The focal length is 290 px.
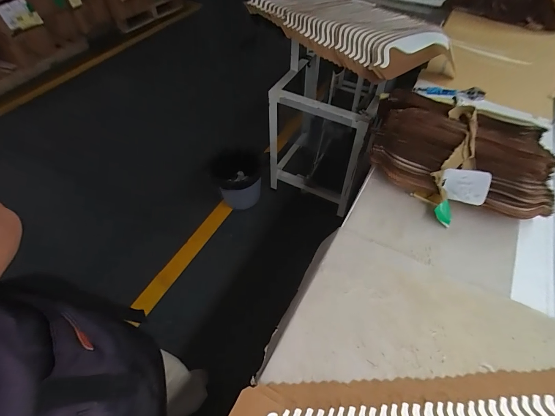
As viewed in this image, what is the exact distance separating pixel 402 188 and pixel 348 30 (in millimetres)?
623

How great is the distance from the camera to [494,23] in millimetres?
1529

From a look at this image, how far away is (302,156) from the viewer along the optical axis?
165.8cm

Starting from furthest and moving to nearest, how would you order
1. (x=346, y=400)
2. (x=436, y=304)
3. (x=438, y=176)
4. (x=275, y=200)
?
(x=275, y=200), (x=438, y=176), (x=436, y=304), (x=346, y=400)

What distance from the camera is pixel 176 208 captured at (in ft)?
5.65

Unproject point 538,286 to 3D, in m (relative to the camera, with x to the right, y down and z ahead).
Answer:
(0.559, 0.168, 0.605)

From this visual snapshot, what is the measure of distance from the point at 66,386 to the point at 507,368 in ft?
2.26

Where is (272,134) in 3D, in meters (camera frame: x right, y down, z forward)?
(-0.021, -0.367, 1.436)

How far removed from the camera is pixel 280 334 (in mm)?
552

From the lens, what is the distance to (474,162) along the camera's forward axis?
67.5 cm

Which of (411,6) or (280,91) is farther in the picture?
(411,6)

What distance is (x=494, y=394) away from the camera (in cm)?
49.1

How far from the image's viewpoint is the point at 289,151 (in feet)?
5.40

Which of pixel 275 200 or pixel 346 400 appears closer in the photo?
pixel 346 400

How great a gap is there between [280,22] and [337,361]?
1118 millimetres

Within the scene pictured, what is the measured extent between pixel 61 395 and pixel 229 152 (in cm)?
143.2

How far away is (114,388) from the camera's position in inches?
17.17

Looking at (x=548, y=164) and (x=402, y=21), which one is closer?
(x=548, y=164)

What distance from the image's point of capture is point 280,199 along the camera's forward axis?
1.71 meters

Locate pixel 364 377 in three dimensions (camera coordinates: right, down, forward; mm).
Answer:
(151, 293, 506)

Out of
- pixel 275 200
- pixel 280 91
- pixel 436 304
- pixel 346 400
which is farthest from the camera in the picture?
pixel 275 200

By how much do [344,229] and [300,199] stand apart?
1.00 meters

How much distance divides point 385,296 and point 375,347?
101mm
